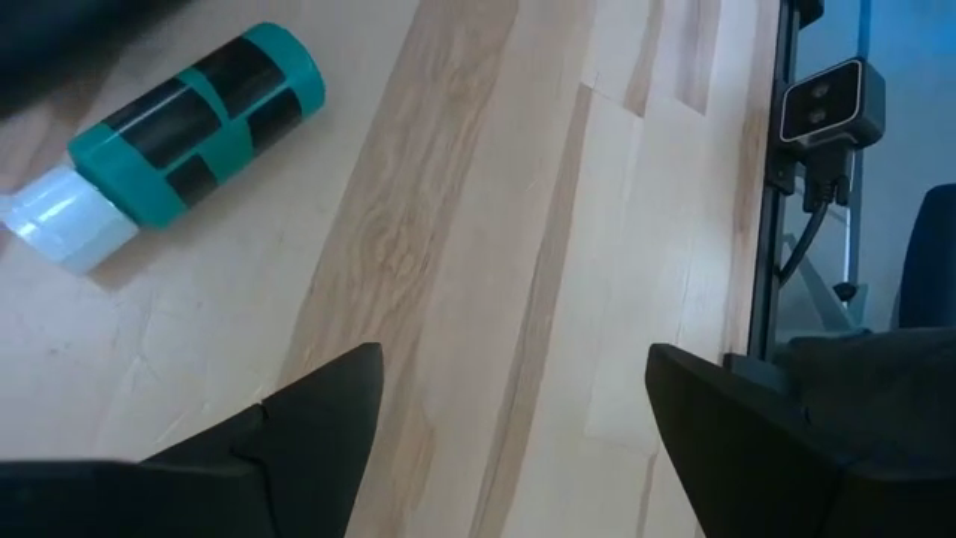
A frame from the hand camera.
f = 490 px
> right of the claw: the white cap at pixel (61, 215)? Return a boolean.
false
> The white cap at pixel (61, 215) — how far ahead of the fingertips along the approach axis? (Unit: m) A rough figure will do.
roughly 0.03 metres
